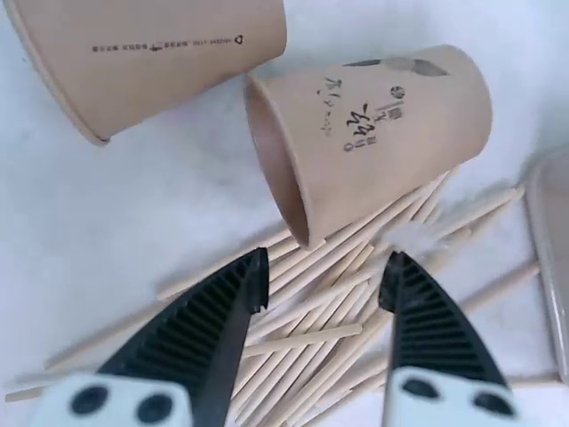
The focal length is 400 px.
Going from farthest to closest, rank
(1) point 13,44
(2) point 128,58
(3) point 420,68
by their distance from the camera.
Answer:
(1) point 13,44 → (3) point 420,68 → (2) point 128,58

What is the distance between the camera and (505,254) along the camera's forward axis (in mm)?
226

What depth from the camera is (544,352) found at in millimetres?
239

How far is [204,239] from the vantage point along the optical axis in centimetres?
20.9

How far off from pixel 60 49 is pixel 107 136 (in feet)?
0.109

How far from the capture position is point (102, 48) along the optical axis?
4.97 inches

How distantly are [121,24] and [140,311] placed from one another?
144 millimetres

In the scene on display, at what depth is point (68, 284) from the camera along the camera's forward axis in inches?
8.16

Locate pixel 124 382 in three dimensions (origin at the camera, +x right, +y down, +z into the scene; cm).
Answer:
(-3.1, 3.2, 7.6)

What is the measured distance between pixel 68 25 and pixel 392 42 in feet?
0.475

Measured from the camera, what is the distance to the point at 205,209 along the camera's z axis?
206 mm

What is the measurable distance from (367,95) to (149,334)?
102 mm

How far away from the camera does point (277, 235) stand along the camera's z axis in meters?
0.211

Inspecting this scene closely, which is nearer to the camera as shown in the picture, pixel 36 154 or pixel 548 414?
pixel 36 154

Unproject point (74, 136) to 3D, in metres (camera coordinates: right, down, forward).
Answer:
(-0.106, -0.037, 0.195)

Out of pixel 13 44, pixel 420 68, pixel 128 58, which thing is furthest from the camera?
pixel 13 44

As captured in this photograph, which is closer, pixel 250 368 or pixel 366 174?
pixel 366 174

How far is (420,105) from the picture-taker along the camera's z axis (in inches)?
5.71

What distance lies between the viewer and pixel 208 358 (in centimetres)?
9.0

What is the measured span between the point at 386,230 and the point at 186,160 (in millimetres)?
111

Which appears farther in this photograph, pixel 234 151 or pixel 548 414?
pixel 548 414

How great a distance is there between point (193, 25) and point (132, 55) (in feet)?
0.075

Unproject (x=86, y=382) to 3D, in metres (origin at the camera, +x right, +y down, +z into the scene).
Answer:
(-0.038, 0.031, 0.075)
